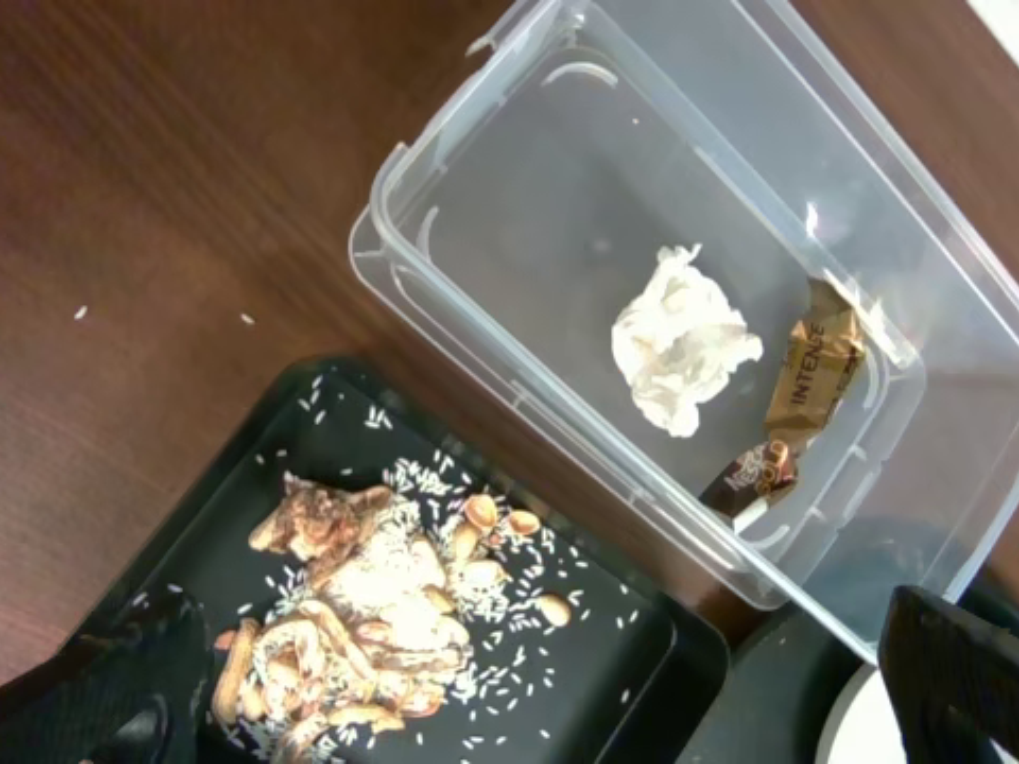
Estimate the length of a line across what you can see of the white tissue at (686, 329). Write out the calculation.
Physical span ≈ 6.8 cm
Endpoints: (633, 392), (720, 291)
Apparent span = √((720 − 633)² + (392 − 291)²) = 133 px
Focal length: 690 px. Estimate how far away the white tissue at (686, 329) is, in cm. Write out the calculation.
Distance = focal length × physical span ÷ apparent span = 690 × 6.8 ÷ 133 = 35.3 cm
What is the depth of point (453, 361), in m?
0.349
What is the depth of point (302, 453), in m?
0.323
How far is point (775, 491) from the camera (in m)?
0.366
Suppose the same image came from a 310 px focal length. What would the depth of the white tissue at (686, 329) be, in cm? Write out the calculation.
Distance = focal length × physical span ÷ apparent span = 310 × 6.8 ÷ 133 = 15.8 cm
